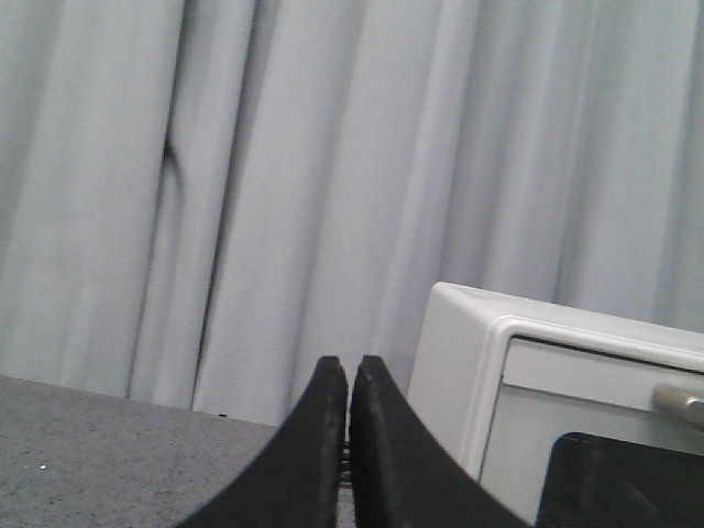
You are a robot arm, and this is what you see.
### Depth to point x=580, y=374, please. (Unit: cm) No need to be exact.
Roughly 27 cm

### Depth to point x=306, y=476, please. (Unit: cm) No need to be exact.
Roughly 7 cm

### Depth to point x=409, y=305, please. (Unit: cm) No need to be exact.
Roughly 61 cm

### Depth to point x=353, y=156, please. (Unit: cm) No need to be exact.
Roughly 65 cm

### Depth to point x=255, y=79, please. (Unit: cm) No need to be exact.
Roughly 64 cm

